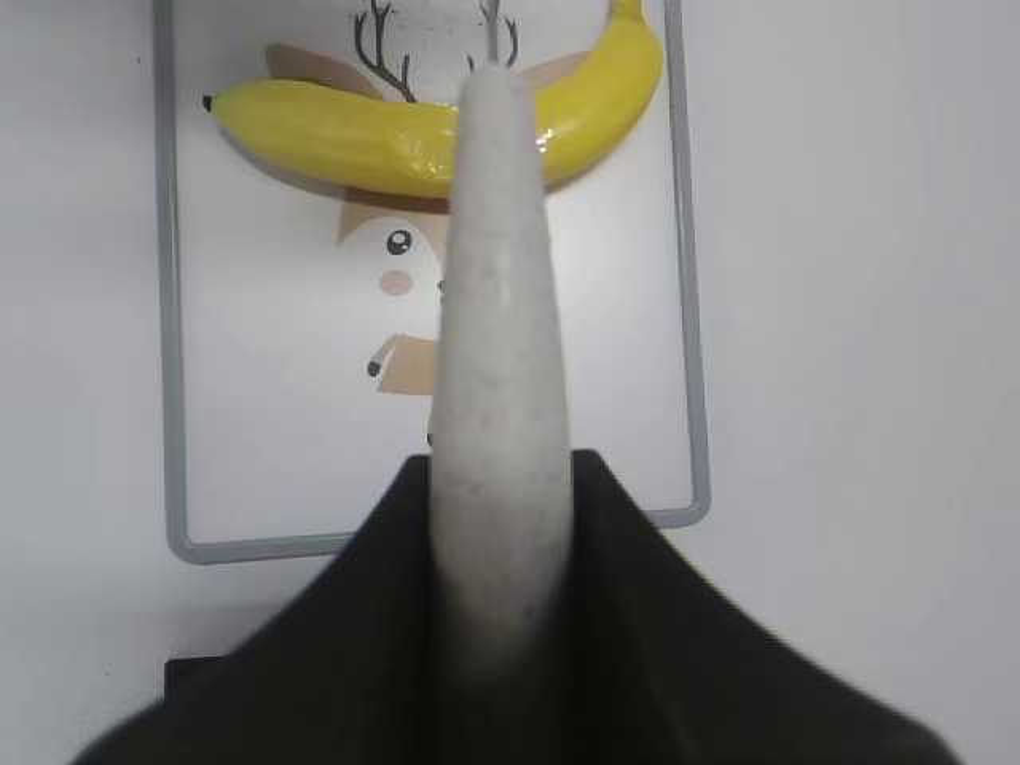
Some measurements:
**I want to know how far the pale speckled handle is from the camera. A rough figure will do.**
10 centimetres

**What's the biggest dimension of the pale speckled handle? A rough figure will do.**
8 centimetres

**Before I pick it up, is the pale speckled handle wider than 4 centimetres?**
no

